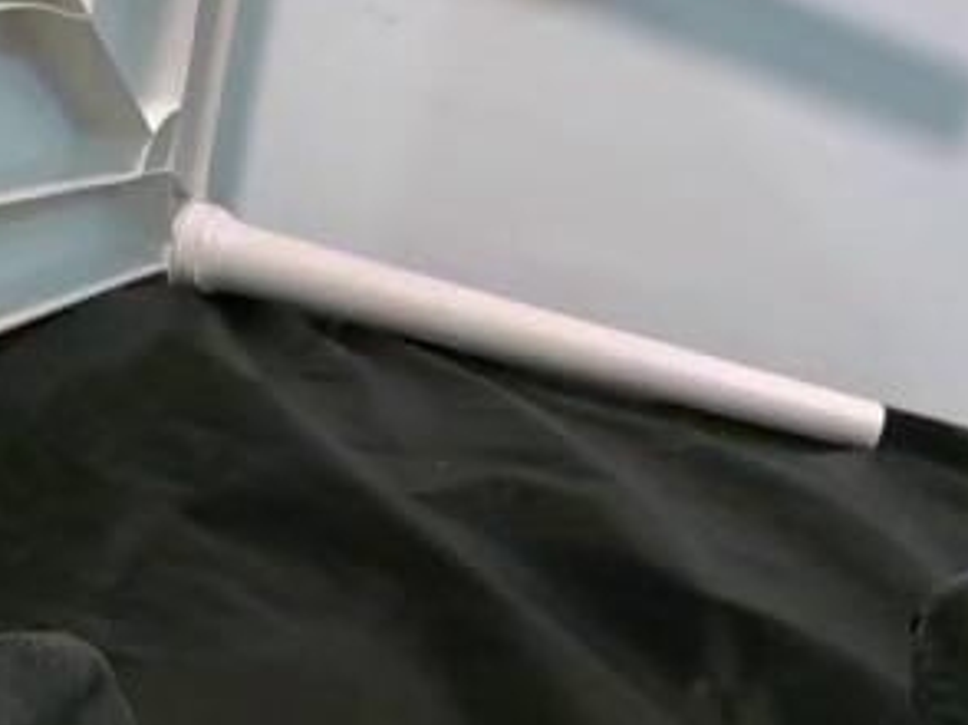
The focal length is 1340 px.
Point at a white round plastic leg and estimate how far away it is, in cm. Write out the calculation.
Pixel: (218, 252)
Opposite edges: (175, 237), (869, 444)
Apparent size = √((869 − 175)² + (444 − 237)²) = 724 px
Actual size ≈ 37.1 cm
Depth = focal length × actual size / apparent size = 1340 × 37.1 / 724 = 68.7 cm
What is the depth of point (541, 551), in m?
0.46
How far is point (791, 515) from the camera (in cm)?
56.6
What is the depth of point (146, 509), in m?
0.44
